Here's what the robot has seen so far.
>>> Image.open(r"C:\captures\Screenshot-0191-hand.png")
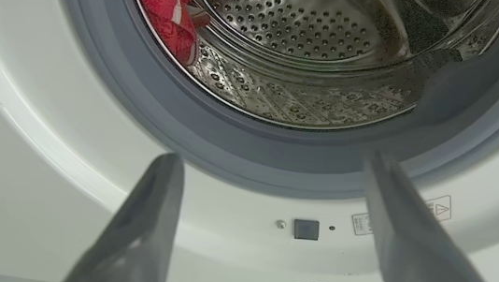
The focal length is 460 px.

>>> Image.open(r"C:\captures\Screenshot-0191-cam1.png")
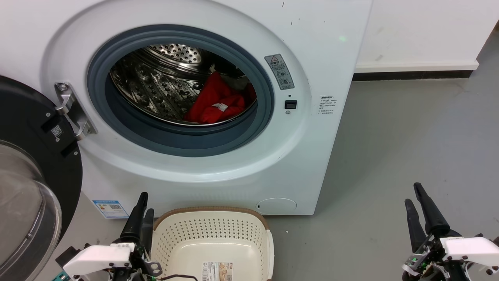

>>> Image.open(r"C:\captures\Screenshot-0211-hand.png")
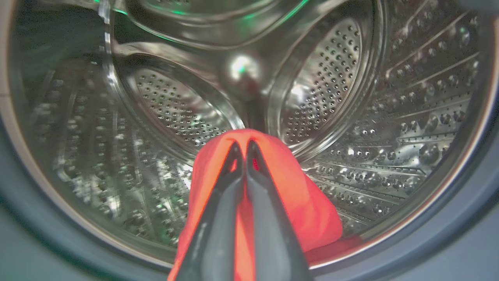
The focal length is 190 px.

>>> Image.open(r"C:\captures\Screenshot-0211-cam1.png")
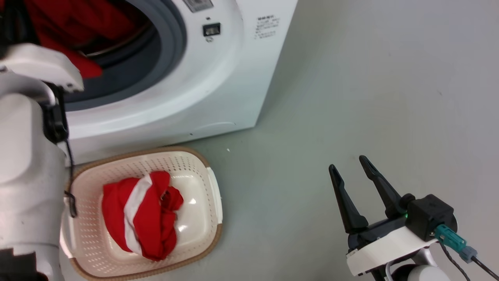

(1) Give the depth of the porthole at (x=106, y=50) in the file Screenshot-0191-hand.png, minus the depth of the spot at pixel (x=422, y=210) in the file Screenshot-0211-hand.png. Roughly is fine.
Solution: 0.17 m
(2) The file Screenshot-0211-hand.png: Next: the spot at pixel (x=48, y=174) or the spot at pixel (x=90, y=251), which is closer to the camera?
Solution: the spot at pixel (x=48, y=174)
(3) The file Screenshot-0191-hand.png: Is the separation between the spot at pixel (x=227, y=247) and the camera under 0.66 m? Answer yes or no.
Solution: yes
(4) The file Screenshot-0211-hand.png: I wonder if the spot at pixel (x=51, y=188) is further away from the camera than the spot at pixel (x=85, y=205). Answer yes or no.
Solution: no
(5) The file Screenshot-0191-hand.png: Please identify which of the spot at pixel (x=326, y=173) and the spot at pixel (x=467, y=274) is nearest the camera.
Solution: the spot at pixel (x=467, y=274)
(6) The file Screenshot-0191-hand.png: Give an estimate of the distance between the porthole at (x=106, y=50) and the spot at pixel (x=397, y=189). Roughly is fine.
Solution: 0.29 m
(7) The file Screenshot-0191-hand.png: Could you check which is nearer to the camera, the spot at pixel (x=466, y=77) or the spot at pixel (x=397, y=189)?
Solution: the spot at pixel (x=397, y=189)
